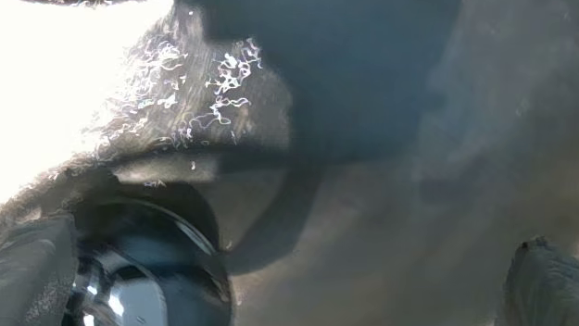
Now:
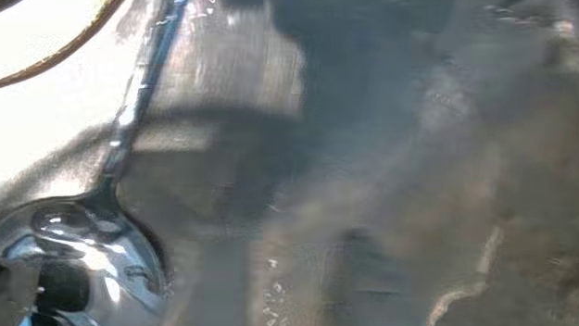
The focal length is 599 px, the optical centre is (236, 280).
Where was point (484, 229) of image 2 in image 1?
out of view
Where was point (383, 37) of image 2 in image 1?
out of view
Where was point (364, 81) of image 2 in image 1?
[493, 46]
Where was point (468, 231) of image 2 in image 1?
[565, 225]
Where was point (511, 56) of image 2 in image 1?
out of view
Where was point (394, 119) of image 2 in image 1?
[515, 93]
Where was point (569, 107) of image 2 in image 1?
out of view
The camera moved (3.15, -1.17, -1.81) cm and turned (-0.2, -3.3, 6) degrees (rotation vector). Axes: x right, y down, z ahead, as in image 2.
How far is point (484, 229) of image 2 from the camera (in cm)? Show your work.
Same point in image 1: out of view, so can't triangulate
Depth by eye ≈ 18.5 cm
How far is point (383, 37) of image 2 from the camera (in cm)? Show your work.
Same point in image 1: out of view, so can't triangulate
Depth by eye ≈ 15.9 cm
